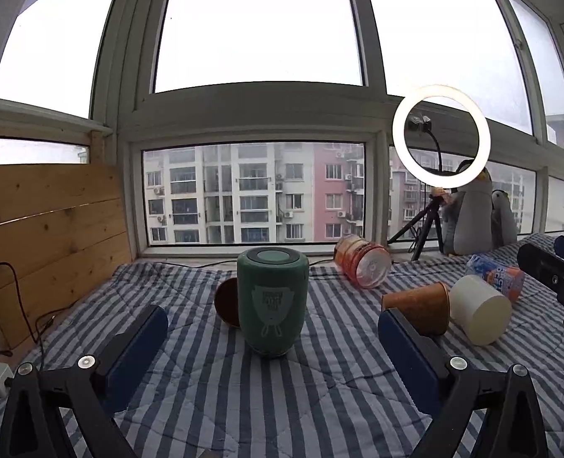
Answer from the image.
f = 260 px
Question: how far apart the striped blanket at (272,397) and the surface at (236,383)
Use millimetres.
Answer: 42 mm

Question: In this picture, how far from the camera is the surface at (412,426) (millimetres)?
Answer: 152 mm

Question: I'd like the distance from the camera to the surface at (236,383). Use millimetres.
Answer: 226 mm

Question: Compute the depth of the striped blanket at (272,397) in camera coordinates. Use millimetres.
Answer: 208 mm

